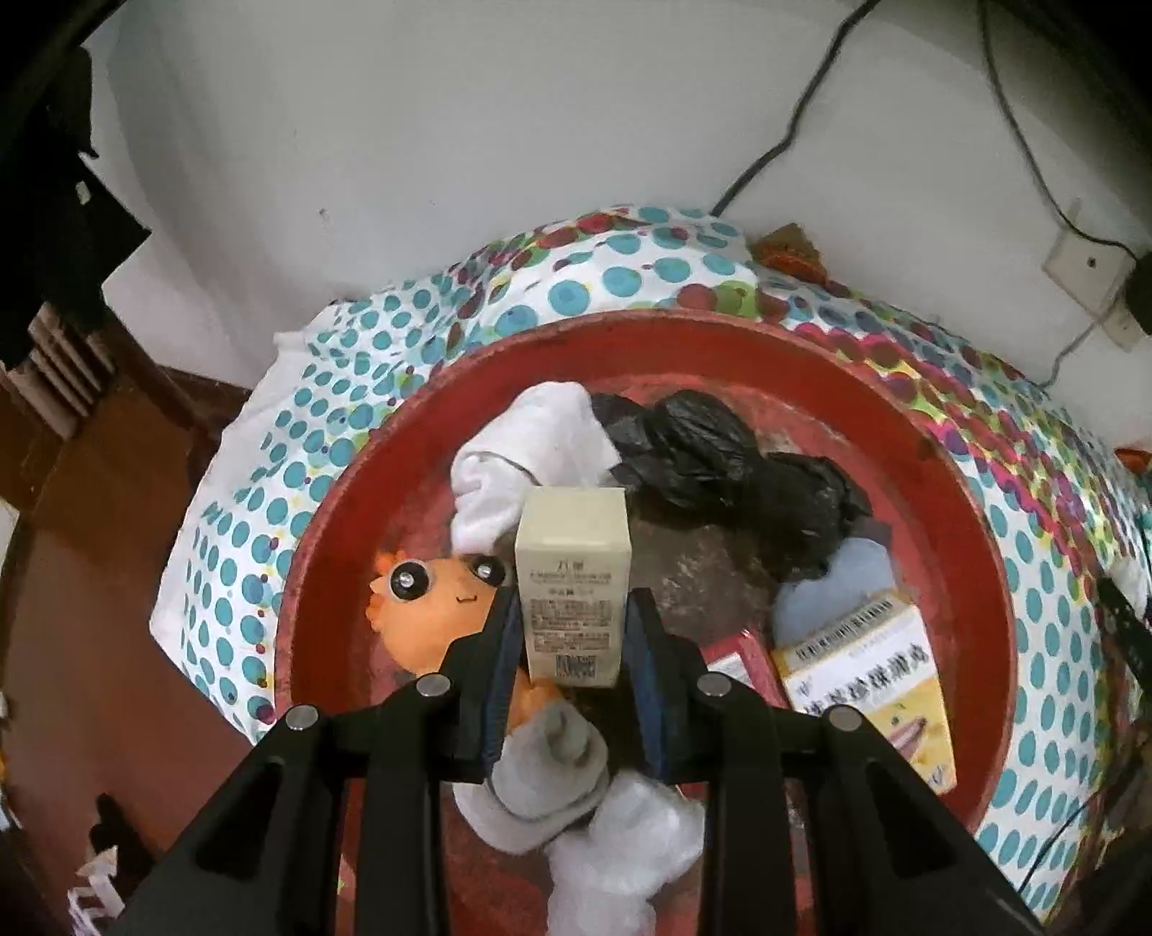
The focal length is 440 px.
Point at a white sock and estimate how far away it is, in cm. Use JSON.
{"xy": [526, 454], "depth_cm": 15.6}
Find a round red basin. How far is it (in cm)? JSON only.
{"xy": [829, 368], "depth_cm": 20.4}
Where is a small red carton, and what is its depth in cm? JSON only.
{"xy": [742, 663], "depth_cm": 12.7}
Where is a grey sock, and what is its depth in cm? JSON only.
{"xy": [548, 764], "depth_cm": 10.1}
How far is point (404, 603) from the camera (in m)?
0.138
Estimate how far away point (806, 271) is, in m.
0.290
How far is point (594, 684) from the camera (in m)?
0.137
